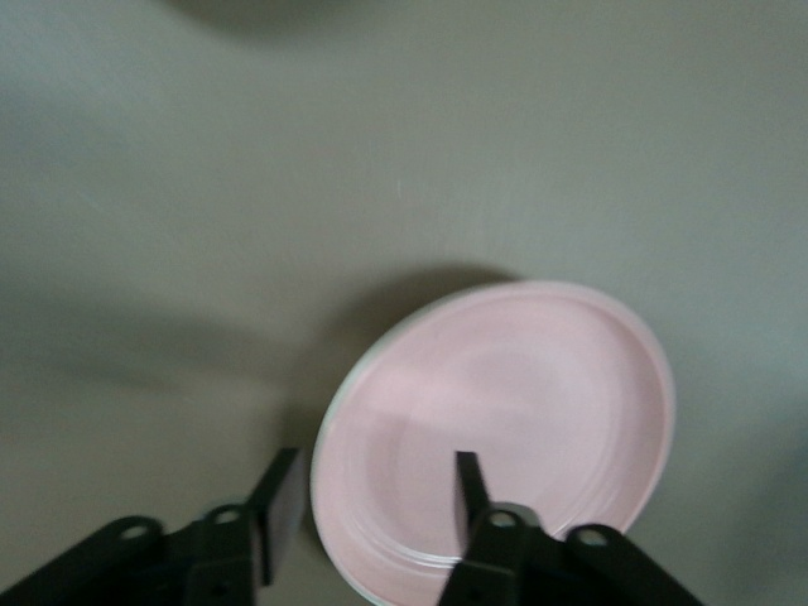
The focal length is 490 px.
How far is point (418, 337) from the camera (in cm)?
22.2
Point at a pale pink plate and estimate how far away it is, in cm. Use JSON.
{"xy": [543, 378], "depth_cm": 25.8}
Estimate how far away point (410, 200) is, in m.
0.24
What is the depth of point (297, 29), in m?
0.21
